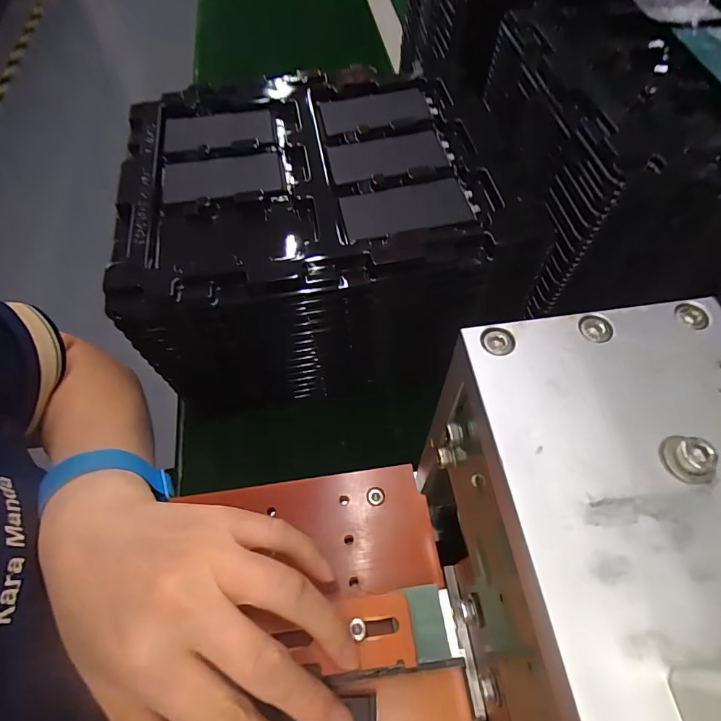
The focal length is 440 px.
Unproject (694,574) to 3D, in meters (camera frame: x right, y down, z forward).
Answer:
(0.073, 0.047, 0.098)

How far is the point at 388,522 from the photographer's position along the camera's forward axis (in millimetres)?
233

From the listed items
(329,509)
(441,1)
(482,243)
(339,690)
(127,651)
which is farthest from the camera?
(441,1)

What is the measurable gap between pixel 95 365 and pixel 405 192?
266 mm

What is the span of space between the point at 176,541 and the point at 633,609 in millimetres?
164

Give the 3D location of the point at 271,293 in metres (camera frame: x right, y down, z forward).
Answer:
(-0.053, -0.040, 0.265)

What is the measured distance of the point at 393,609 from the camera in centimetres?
20.2

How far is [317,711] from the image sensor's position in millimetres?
178

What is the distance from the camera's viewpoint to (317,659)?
193mm

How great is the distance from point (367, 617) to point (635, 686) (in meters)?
0.13

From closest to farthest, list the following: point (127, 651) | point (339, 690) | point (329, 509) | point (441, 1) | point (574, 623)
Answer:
point (574, 623), point (127, 651), point (339, 690), point (329, 509), point (441, 1)

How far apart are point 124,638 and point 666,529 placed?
17.8 cm

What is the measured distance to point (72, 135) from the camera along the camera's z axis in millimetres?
368

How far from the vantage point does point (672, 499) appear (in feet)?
0.35

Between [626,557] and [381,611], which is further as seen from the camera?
[381,611]

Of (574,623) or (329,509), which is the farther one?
(329,509)

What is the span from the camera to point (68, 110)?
352mm

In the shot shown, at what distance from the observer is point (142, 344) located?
0.29 meters

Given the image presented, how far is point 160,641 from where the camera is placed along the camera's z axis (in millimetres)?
162

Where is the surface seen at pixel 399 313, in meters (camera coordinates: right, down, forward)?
(0.028, -0.035, 0.325)

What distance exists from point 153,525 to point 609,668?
177 millimetres

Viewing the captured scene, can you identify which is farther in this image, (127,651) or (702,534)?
(127,651)

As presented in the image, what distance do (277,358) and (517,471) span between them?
0.793 feet
